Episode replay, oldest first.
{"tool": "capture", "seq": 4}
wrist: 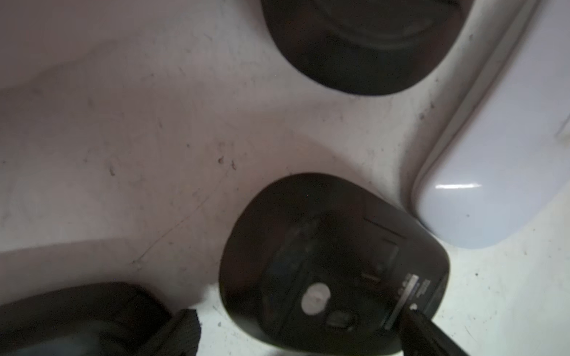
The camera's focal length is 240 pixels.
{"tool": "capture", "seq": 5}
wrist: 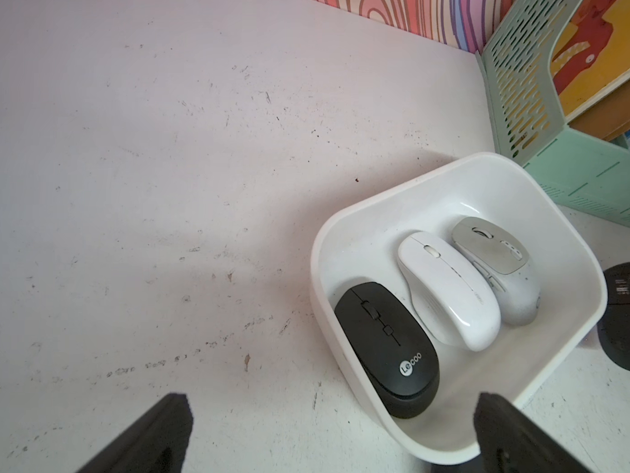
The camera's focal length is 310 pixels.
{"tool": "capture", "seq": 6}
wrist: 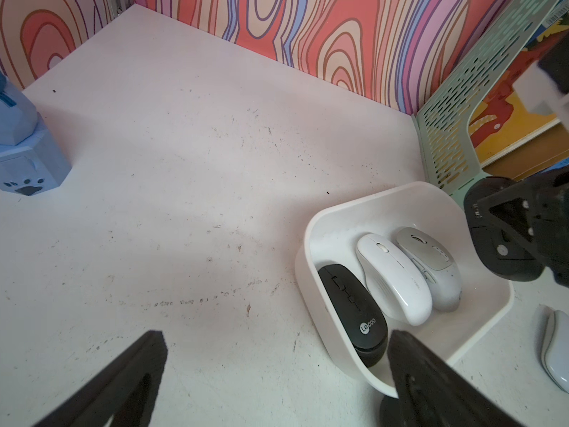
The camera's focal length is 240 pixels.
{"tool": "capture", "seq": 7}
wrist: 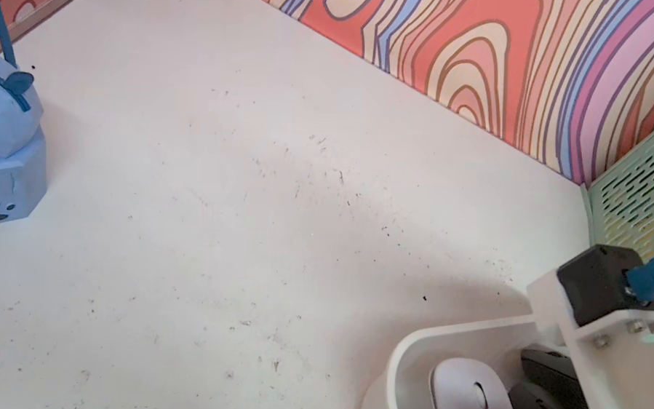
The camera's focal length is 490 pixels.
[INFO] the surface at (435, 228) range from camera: 19.6 inches
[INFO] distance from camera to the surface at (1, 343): 10.6 inches
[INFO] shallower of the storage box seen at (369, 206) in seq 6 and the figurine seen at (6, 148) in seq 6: the figurine
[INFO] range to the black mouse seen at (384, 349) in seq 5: 8.6 inches
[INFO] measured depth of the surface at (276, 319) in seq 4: 3.0 inches
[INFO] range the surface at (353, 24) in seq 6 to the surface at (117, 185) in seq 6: 19.7 inches
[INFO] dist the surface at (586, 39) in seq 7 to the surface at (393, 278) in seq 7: 15.0 inches
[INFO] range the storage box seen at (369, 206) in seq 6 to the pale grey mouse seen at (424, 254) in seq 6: 3.5 inches
